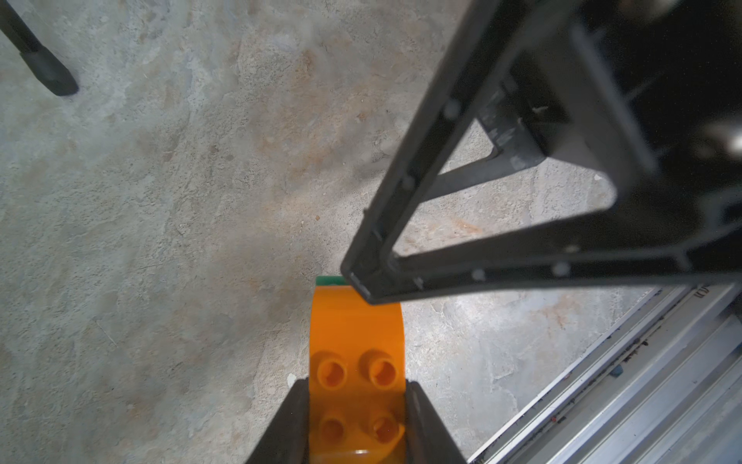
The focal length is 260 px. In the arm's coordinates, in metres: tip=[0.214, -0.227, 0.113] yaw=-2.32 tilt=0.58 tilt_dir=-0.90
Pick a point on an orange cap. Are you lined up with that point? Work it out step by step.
Orange cap: at (356, 353)
Where the gripper would land: (361, 391)
Offset right in the picture ≈ -0.004 m
Offset up in the picture ≈ 0.019 m
Picture right, in the arm's axes = (cos(yaw), sin(yaw)) = (cos(-2.32), sin(-2.32)) = (-0.681, -0.732)
Picture up, in the arm's axes = (-sin(yaw), cos(yaw)) = (0.732, -0.681)
Move = offset right * picture right + offset up * picture up = -0.004 * (-0.681, -0.732) + 0.019 * (0.732, -0.681) = (0.017, -0.010) m
Goal = tip + move = (0.214, -0.227) + (0.017, -0.010) = (0.231, -0.237) m
Length of the move = sqrt(0.017^2 + (-0.010)^2) = 0.01972 m
Lined up (within 0.02 m)? 0.01972 < 0.02, so yes
